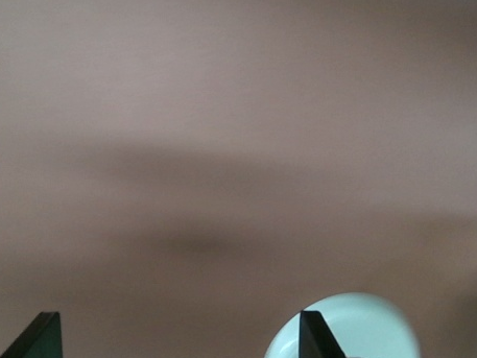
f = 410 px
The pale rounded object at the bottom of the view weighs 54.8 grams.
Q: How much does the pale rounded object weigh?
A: The pale rounded object weighs 54.8 grams.
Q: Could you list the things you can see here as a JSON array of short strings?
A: ["pale mint-coloured rounded object", "dark gripper fingers", "blurry brownish surface"]
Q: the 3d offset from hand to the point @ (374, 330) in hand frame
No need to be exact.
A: right by 197 millimeters, then down by 144 millimeters, then forward by 272 millimeters
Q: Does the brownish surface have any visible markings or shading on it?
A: It has soft, blurry darker smudges or shadows across it, with no crisp pattern.
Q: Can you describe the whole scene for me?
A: A blurry brownish surface fills most of the view, with soft darker patches across it. A pale mint-coloured rounded object peeks in at the bottom right, and two dark gripper fingers show along the lower edge, one of them in front of the pale object.
